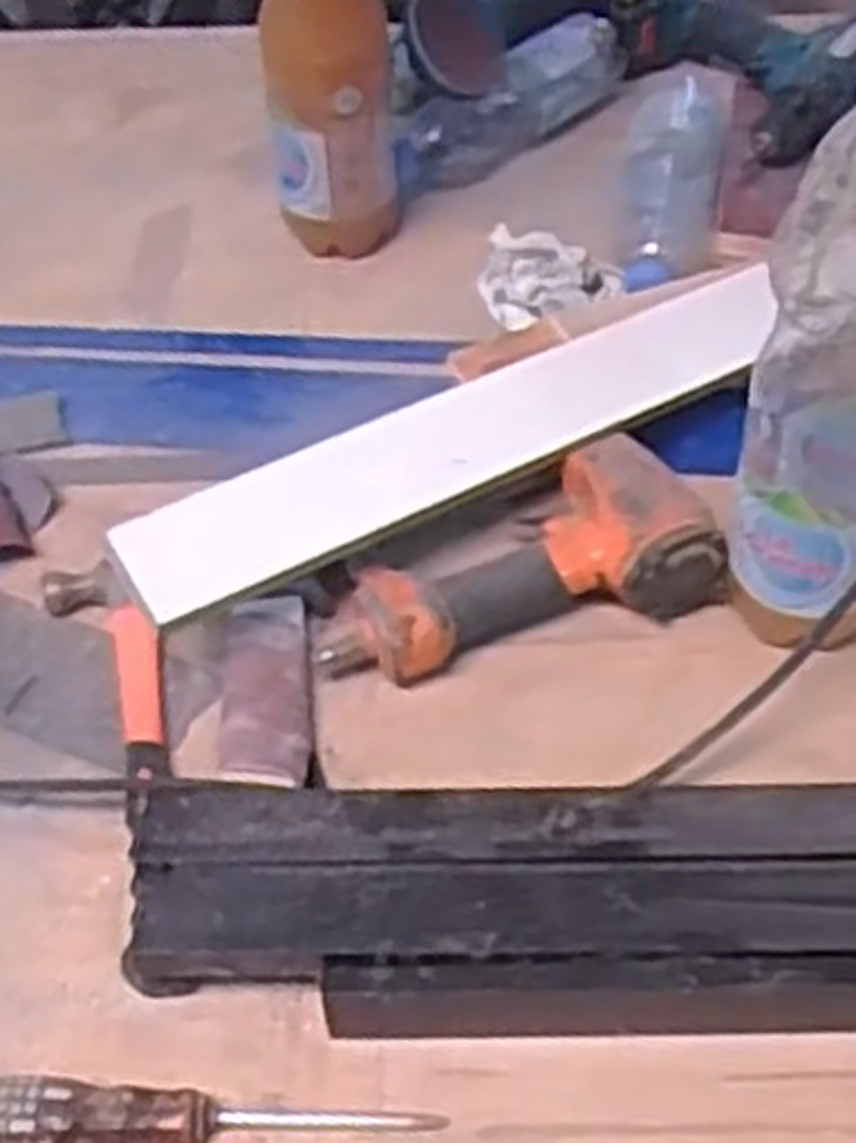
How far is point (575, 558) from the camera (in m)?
0.82
